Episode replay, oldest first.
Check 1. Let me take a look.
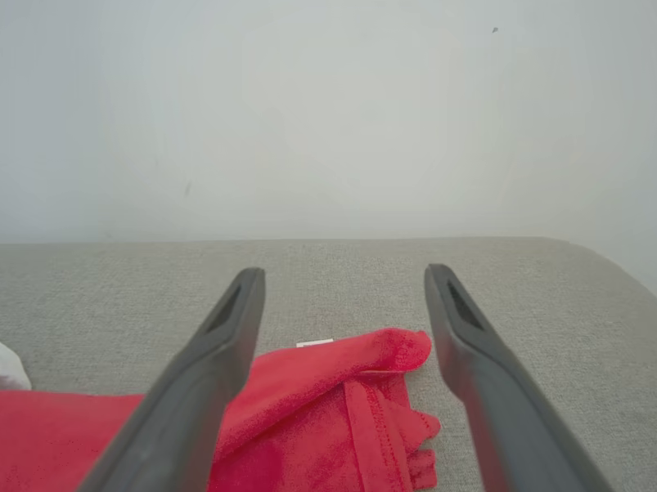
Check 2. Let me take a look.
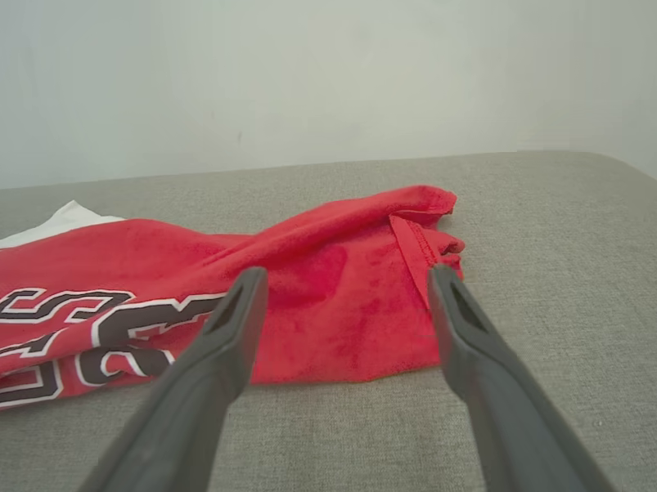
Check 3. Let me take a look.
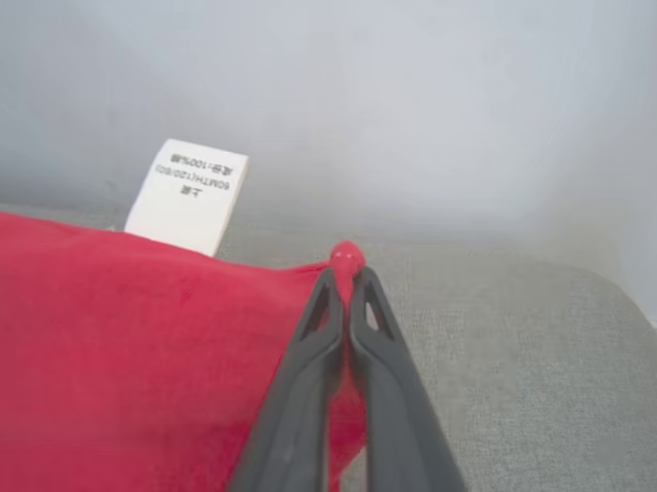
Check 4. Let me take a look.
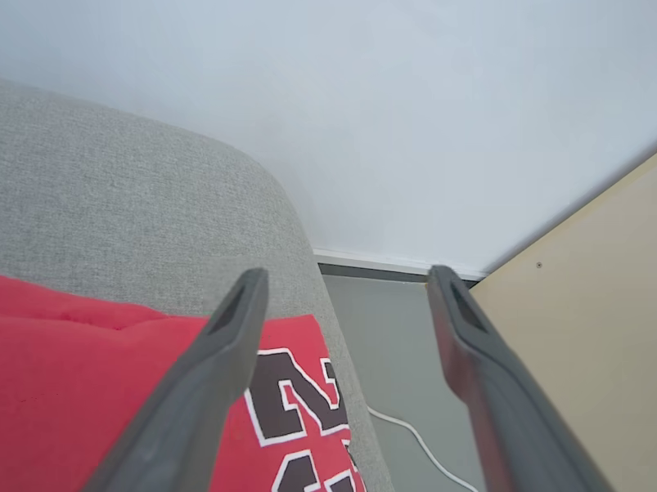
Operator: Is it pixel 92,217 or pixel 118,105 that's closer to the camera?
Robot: pixel 92,217
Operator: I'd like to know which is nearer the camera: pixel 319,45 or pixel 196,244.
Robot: pixel 196,244
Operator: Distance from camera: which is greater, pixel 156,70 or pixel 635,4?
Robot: pixel 635,4
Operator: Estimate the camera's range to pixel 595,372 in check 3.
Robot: 26.5cm
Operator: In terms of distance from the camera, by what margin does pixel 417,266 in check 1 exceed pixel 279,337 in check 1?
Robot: 9.1cm
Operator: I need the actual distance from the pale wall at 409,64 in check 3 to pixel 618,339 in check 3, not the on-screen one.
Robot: 27.2cm
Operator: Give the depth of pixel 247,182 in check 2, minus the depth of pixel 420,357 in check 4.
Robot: -36.8cm
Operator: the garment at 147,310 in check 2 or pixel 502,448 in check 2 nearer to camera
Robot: pixel 502,448 in check 2
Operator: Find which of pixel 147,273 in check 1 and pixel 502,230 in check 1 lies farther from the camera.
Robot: pixel 502,230 in check 1
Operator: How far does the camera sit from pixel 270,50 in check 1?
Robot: 45.9cm
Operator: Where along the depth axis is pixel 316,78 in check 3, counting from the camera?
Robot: 33.6cm
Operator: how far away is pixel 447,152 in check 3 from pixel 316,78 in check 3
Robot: 13.8cm
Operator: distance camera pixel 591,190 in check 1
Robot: 54.2cm
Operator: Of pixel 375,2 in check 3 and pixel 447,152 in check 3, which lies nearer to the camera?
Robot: pixel 375,2 in check 3
